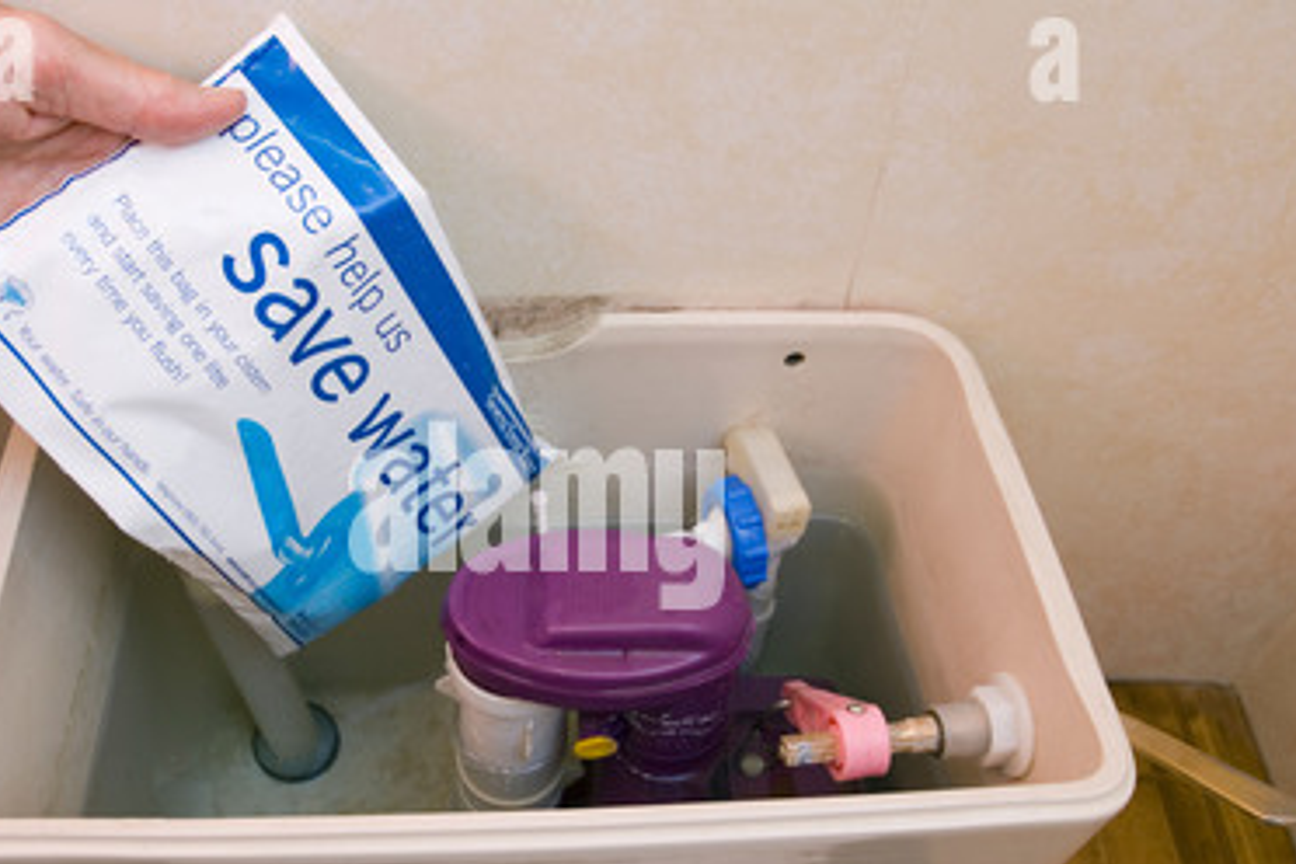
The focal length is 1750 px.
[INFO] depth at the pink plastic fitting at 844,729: 23.8 inches
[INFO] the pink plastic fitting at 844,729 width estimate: 1.1 inches
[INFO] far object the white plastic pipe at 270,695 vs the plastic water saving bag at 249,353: the white plastic pipe
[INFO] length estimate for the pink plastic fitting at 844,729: 1.8 inches
